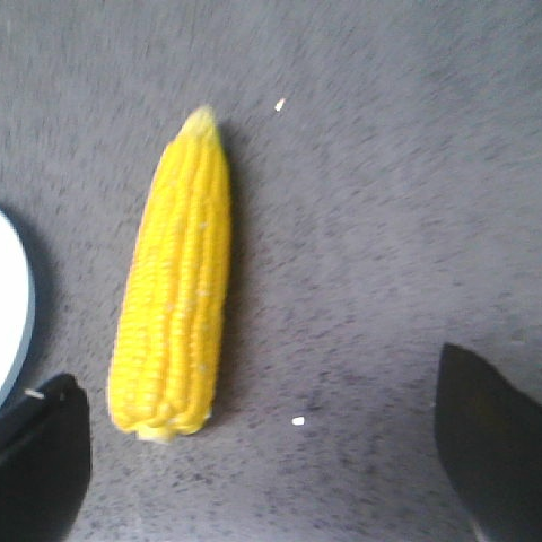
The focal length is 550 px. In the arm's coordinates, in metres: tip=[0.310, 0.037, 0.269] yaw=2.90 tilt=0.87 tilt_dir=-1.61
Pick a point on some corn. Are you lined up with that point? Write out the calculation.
Corn: at (162, 378)
Spot straight below the gripper: (351, 486)
Offset right in the picture: about -0.070 m
Offset up in the picture: about 0.040 m
Picture right, in the arm's axes = (cos(yaw), sin(yaw)) = (cos(2.90), sin(2.90)) = (-0.971, 0.239)
Picture up, in the arm's axes = (-sin(yaw), cos(yaw)) = (-0.239, -0.971)
Move = offset right * picture right + offset up * picture up = -0.070 * (-0.971, 0.239) + 0.040 * (-0.239, -0.971) = (0.058, -0.056) m
Goal = tip + move = (0.310, 0.037) + (0.058, -0.056) = (0.368, -0.019) m
Length of the move = sqrt(0.058^2 + (-0.056)^2) = 0.081 m
Lined up (within 0.02 m)? 0.081 >= 0.02, so no
